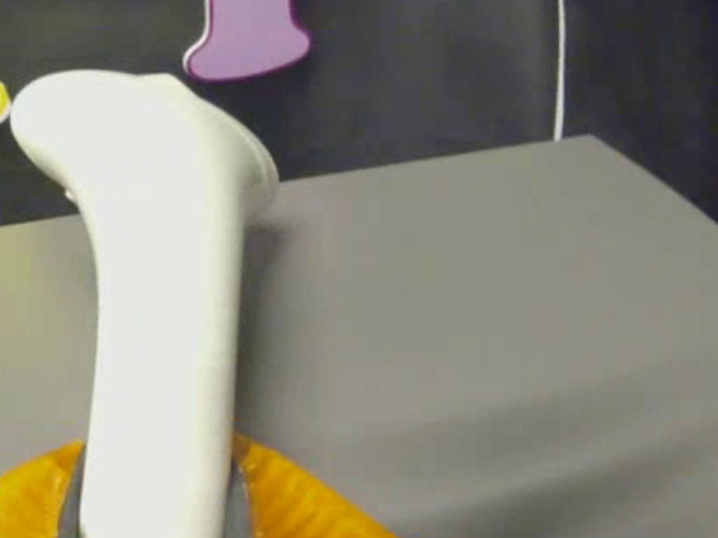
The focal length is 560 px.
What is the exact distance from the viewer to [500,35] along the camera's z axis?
22.74 inches

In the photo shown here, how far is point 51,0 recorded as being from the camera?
1.389 feet

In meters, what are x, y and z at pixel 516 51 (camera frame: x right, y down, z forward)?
(0.202, -0.271, 0.591)

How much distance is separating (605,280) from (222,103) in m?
0.463

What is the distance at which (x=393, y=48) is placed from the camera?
574 millimetres

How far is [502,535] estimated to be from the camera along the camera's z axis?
0.138 m

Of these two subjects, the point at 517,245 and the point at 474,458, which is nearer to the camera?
the point at 474,458

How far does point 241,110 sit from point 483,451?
50.9cm

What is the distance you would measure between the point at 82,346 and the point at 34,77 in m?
0.416

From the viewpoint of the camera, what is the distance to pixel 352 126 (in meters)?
0.624

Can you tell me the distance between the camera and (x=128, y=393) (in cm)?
11.2

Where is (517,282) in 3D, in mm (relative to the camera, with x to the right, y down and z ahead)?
(68, 7, 232)

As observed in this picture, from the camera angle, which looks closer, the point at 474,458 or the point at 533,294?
the point at 474,458

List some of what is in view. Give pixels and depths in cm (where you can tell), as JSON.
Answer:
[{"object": "grey table", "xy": [509, 351], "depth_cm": 19.9}, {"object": "white garment steamer", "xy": [154, 317]}, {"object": "orange ribbed plate", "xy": [317, 526], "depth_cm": 10.4}]

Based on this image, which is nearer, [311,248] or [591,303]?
[591,303]

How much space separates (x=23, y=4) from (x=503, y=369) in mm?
538

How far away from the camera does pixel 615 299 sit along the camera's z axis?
0.710 feet

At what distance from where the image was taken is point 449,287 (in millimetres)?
233
